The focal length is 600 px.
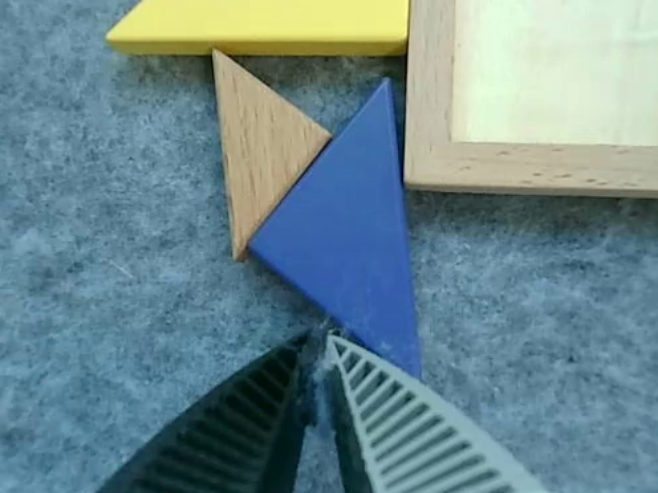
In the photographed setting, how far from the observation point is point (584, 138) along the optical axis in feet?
0.416

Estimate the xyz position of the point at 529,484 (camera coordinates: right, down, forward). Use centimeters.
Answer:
(2.7, 3.2, 8.0)

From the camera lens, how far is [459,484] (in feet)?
0.271

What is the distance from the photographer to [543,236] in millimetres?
130

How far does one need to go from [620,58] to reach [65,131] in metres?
0.127

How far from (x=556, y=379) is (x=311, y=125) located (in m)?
0.076

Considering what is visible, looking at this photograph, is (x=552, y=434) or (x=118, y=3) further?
(x=118, y=3)

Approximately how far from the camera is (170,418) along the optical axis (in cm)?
13.7

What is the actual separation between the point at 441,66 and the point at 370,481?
0.085 m

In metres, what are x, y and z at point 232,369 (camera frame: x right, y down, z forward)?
(-0.022, 0.028, 0.136)

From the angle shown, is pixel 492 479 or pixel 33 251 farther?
pixel 33 251

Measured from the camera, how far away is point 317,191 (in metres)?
0.128

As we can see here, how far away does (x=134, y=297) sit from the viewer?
14.0 centimetres

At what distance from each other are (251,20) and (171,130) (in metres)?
0.031

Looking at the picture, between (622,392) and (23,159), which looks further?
(23,159)

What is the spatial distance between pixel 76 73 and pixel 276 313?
0.247ft

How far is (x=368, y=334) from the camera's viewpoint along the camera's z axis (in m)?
0.124

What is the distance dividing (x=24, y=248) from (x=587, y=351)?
0.130 meters

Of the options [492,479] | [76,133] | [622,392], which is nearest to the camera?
[492,479]

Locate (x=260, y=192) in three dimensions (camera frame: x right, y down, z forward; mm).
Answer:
(-15, -12, 130)

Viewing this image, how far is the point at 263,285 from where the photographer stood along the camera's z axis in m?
0.137

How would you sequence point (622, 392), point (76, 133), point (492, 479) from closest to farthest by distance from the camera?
point (492, 479)
point (622, 392)
point (76, 133)

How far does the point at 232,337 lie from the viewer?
13.7 centimetres
